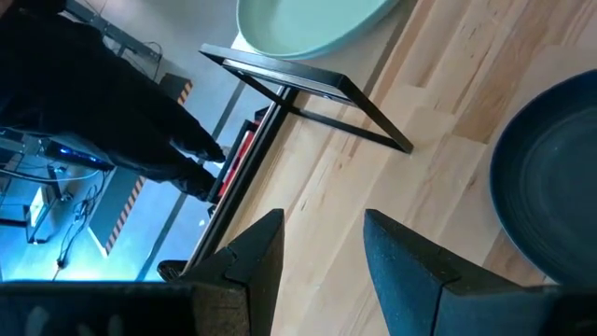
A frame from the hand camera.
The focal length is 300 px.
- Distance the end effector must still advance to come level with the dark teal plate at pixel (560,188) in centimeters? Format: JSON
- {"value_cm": 14.8}
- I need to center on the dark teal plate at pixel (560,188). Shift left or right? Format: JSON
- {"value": "right"}
